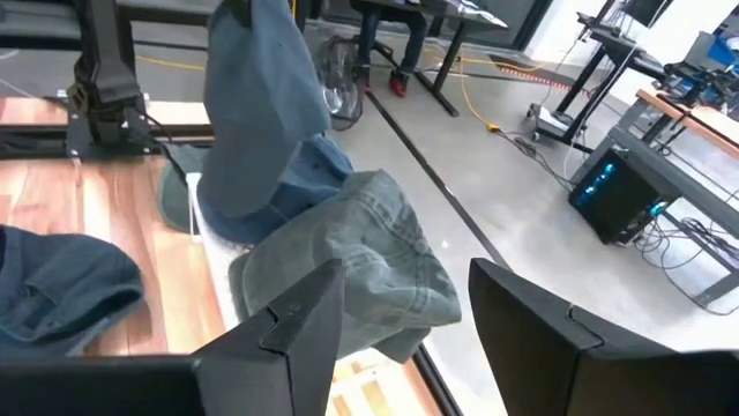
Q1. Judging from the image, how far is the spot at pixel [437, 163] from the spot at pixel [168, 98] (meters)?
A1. 1.79 m

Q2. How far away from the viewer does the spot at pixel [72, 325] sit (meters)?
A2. 0.44 m

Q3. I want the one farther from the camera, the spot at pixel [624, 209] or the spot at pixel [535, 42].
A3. the spot at pixel [535, 42]

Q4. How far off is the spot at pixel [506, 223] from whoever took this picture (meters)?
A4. 2.41 m

